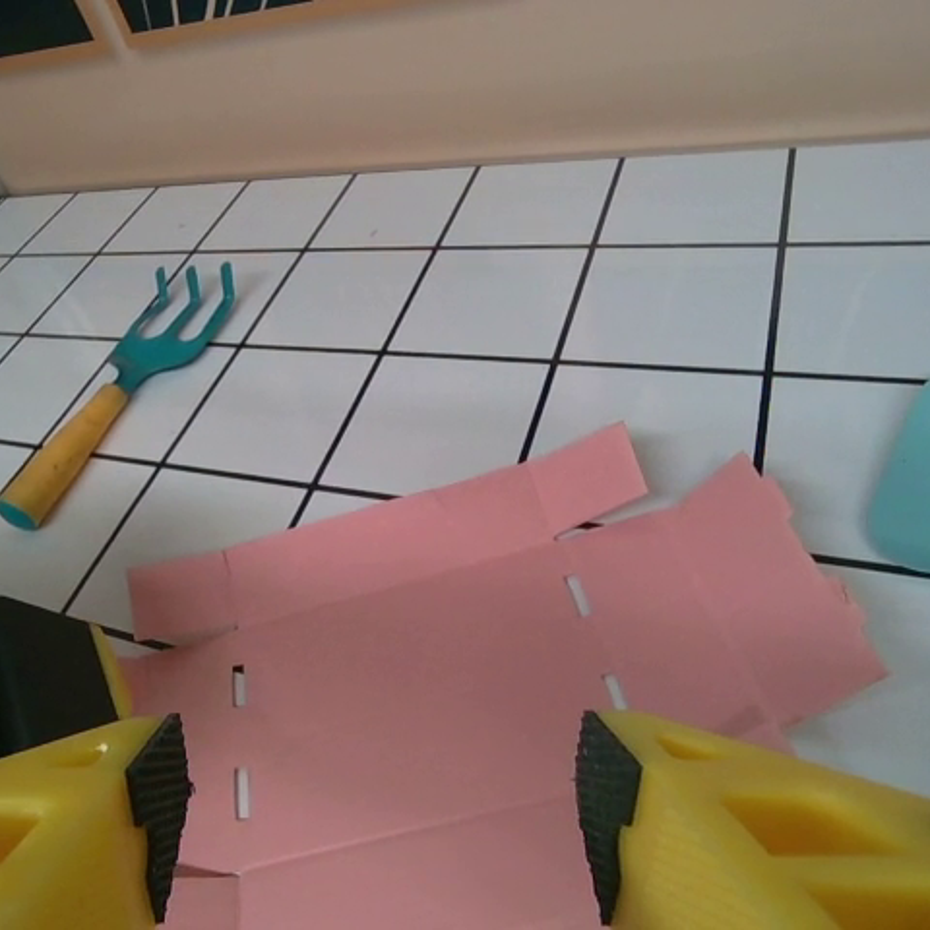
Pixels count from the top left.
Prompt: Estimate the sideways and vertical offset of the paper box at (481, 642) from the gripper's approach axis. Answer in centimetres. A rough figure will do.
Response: 4 centimetres right, 12 centimetres down

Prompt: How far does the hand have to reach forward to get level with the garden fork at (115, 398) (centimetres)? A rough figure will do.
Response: 37 centimetres

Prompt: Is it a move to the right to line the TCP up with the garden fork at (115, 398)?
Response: no

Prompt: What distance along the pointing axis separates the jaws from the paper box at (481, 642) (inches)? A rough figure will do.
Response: 7 inches

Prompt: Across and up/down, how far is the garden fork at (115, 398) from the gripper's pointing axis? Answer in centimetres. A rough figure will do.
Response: 15 centimetres left, 9 centimetres down

